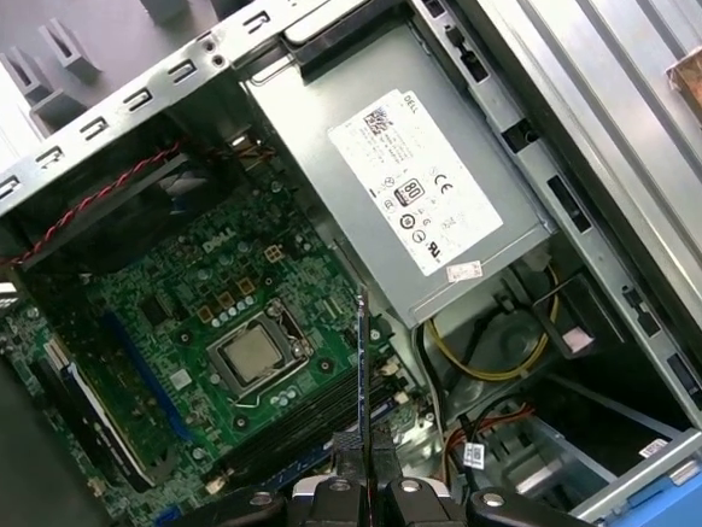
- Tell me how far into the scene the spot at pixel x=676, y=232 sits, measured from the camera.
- Approximately 0.385 metres.
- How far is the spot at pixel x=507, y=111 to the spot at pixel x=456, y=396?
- Approximately 0.226 metres.
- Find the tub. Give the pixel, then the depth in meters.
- Not found.
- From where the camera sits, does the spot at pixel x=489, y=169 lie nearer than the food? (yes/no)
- No food in view.
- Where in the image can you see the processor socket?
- x=253, y=355
